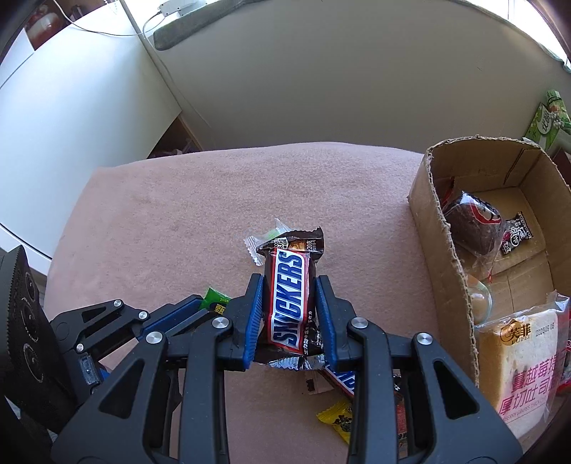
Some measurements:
Depth reading at the surface at (x=299, y=250)? In inches, please.
Answer:
It's 5 inches away.
Depth to the surface at (x=305, y=157), please. In inches, please.
Answer:
That's 8 inches.
Distance of the surface at (x=409, y=213) from camera < 9 inches?
Answer:
Yep
Measure the straight-line distance from the surface at (x=299, y=250) to the surface at (x=305, y=157). In inches, please.
Answer:
I'd say 5 inches.
how far behind the surface at (x=313, y=202), depth-wise, is the surface at (x=156, y=97)? In inches, please.
Answer:
by 13 inches
Which lies at a shorter distance from the camera: the surface at (x=272, y=182) or the surface at (x=119, y=322)?
Answer:
Closer: the surface at (x=119, y=322)
Please give distance of the surface at (x=272, y=182) from the surface at (x=119, y=322). In inches, please.
Answer:
Around 7 inches.
